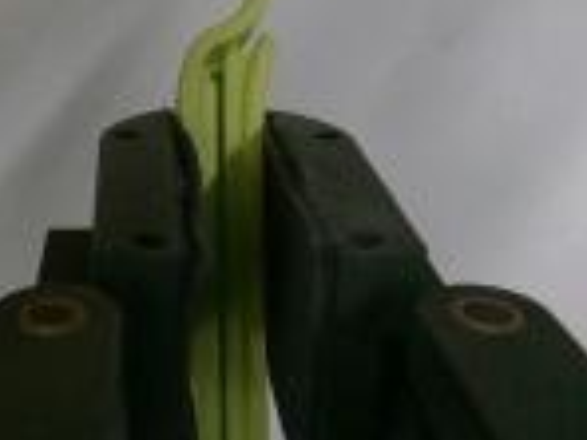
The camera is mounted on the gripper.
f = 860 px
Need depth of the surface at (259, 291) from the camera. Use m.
0.11 meters
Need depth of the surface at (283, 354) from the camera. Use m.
0.10 meters
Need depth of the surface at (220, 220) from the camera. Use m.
0.11 meters
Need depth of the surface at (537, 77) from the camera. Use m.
0.17 meters
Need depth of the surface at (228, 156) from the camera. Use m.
0.10 meters
